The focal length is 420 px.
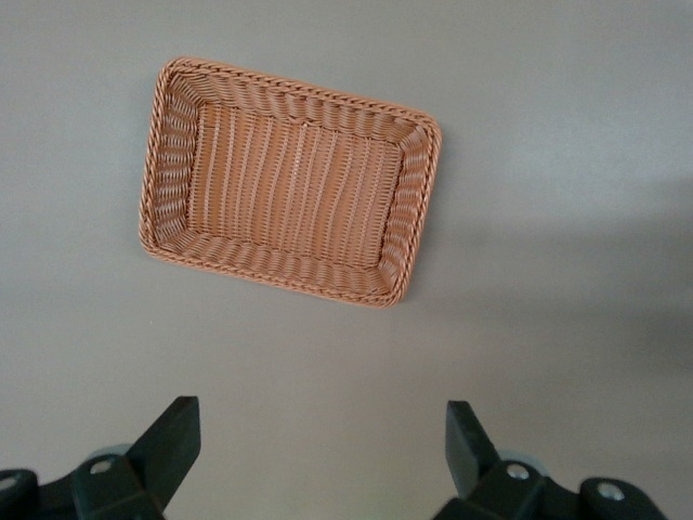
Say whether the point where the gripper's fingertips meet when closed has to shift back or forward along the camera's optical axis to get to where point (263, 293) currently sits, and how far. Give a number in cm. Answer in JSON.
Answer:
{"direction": "forward", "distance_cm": 42.5}

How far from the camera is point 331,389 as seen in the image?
2.009ft

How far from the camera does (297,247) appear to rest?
1.892 feet

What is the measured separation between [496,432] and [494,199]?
1.126 feet

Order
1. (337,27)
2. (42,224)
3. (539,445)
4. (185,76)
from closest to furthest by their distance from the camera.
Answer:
1. (185,76)
2. (337,27)
3. (42,224)
4. (539,445)

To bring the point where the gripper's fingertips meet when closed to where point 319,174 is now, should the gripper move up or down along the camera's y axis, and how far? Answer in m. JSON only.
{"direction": "up", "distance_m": 0.182}

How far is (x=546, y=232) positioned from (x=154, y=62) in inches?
22.33

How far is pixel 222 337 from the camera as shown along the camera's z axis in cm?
60.0

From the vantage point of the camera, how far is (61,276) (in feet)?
1.921

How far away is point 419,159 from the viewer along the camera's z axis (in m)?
0.516

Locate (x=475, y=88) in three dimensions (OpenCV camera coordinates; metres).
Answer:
(0.164, -0.229, 0.543)

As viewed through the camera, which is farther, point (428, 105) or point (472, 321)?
point (472, 321)

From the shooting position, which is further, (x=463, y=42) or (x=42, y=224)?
(x=42, y=224)

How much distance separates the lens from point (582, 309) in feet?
1.939

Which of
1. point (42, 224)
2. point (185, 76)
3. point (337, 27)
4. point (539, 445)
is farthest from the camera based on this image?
point (539, 445)

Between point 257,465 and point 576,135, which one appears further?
point 257,465

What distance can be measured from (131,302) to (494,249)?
0.514m

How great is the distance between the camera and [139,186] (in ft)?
1.853

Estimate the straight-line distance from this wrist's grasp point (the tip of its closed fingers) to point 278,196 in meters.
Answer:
0.438

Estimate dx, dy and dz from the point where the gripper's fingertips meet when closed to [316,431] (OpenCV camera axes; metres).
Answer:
(-0.039, 0.186, 0.459)

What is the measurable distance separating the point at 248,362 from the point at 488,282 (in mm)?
361

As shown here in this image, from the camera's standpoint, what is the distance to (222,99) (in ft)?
1.745

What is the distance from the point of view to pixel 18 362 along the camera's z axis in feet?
1.991

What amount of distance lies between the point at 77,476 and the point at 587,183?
0.623 metres

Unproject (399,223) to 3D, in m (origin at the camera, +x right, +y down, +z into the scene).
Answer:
(0.064, -0.053, 0.547)

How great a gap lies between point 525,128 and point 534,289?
0.721ft

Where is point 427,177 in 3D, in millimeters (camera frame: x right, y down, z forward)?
(92, -105, 503)
